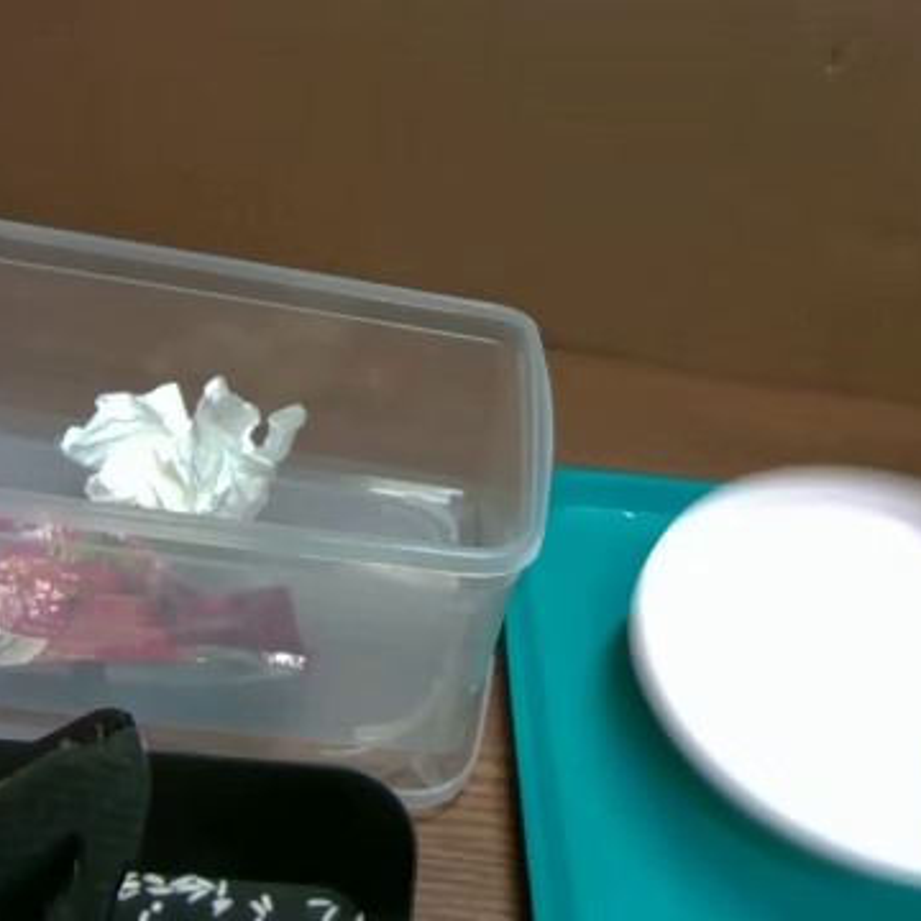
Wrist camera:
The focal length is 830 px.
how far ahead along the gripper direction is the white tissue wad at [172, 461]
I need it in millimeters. 222
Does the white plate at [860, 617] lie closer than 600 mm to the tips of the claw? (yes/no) yes
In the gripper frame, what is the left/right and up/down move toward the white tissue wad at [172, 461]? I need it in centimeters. left by 14.8, down by 7.1
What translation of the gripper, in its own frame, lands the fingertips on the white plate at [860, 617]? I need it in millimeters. right by 139, down by 151, forward by 230
